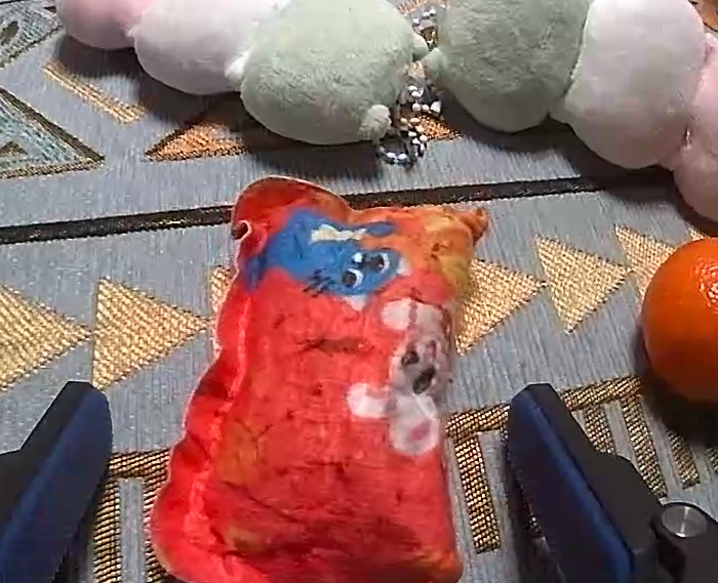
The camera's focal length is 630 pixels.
Query: What's the camera's distance to the surface at column 503, row 34?
Result: 6.1 in.
Query: Out of the surface at column 516, row 385 and the surface at column 645, row 151, which is closer in?
Result: The surface at column 516, row 385.
Query: What is the direct line distance between the surface at column 516, row 385 and the surface at column 5, row 508?
Result: 4.2 in.
